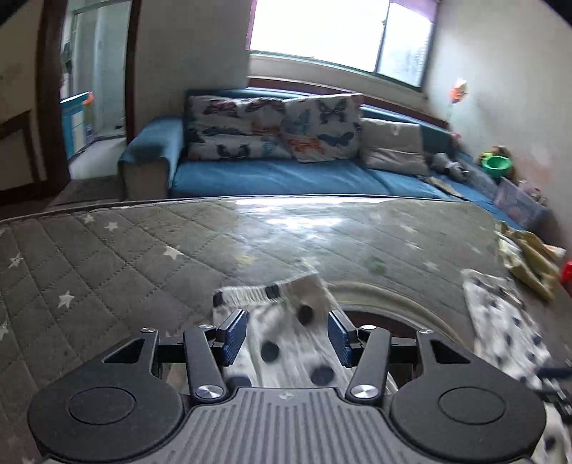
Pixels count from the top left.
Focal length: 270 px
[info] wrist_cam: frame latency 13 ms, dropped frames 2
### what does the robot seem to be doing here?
it seems to be handling or folding a spotted cloth on the quilted surface.

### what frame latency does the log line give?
13 ms

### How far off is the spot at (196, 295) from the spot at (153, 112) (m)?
1.77m

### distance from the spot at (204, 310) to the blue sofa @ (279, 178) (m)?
1.12m

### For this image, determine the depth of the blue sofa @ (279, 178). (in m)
1.28m

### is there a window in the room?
yes, there is

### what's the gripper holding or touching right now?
it seems to be touching a light cloth with dark spots.

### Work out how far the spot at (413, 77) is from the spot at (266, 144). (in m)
2.38m

